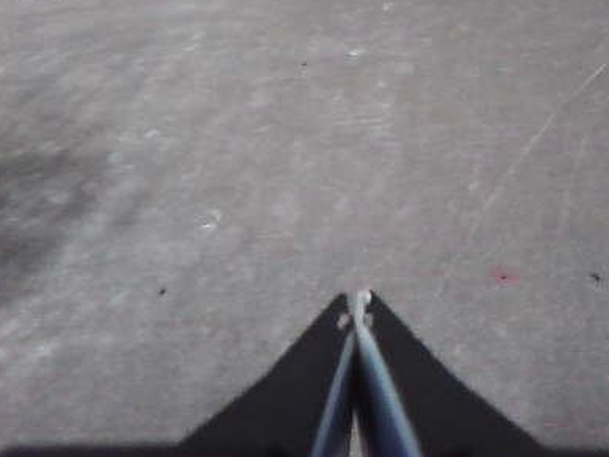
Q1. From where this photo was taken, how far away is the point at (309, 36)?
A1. 55.1 cm

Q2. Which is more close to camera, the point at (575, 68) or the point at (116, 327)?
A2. The point at (116, 327)

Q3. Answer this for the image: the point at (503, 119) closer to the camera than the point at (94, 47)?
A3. Yes

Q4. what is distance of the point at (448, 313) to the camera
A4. 28.9 cm

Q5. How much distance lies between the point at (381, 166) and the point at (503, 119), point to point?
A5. 7.7 cm

